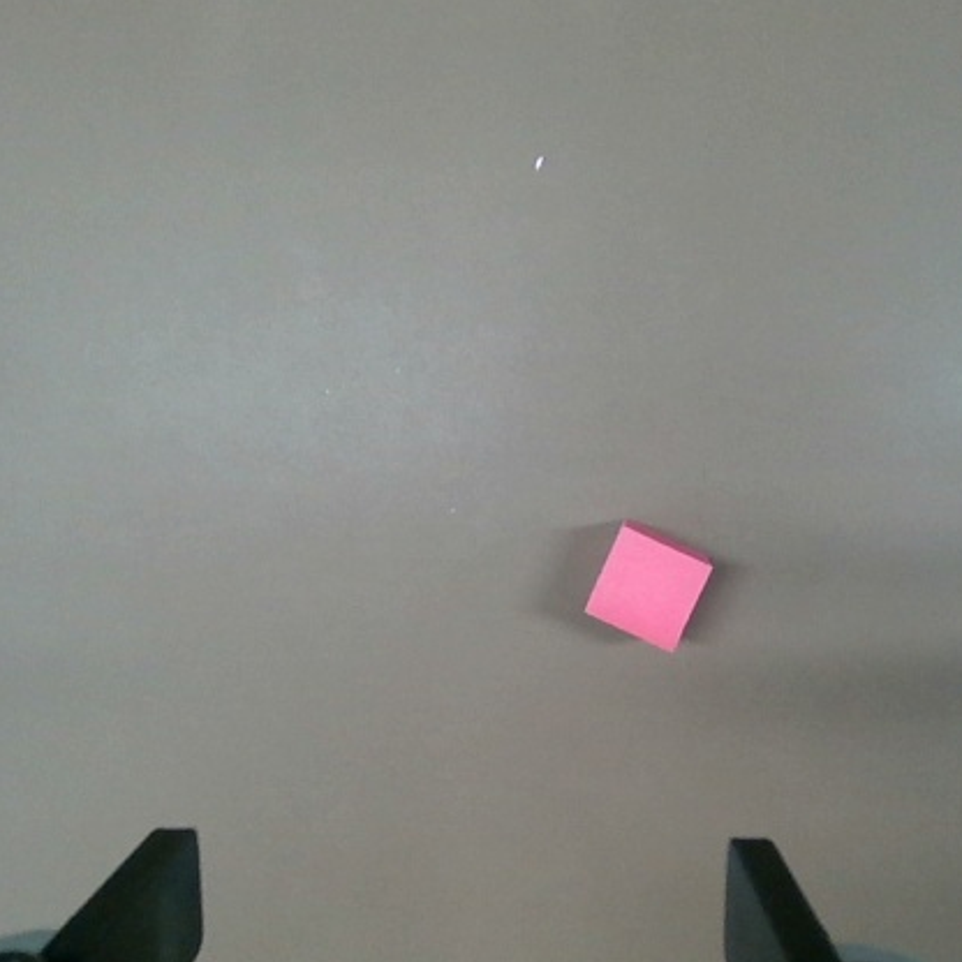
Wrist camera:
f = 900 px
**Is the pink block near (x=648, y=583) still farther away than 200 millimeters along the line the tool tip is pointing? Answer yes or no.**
yes

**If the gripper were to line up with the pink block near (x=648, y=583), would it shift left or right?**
right

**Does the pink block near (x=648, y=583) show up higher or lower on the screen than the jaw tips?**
higher

